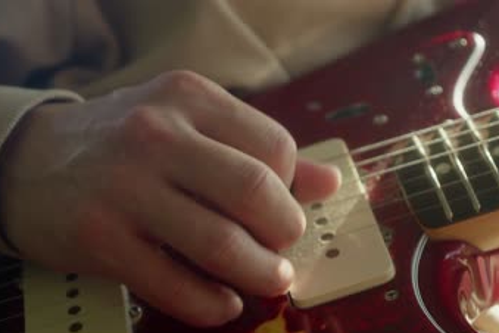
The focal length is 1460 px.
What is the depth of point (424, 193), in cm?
76.9
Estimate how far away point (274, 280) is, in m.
0.704
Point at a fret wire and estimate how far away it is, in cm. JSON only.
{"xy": [459, 170], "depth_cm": 77.4}
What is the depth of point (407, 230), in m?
0.760
